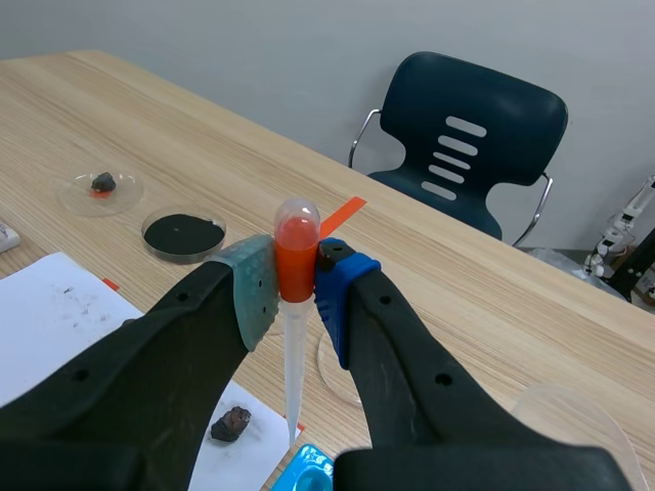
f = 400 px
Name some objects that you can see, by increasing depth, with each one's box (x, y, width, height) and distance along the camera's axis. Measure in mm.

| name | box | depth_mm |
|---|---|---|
| blue plastic object | [314, 238, 67, 131] | 103 |
| blue plastic object | [208, 234, 71, 118] | 108 |
| clear petri dish | [512, 384, 137, 107] | 269 |
| dark brown rock | [211, 406, 41, 36] | 283 |
| white paper sheet | [0, 253, 289, 238] | 344 |
| clear petri dish | [317, 332, 44, 75] | 346 |
| white plastic device | [0, 222, 20, 31] | 377 |
| petri dish with black powder | [141, 206, 85, 58] | 441 |
| clear petri dish | [56, 169, 87, 48] | 460 |
| dark brown rock | [91, 172, 26, 20] | 462 |
| dark green plastic chair | [349, 52, 219, 195] | 1057 |

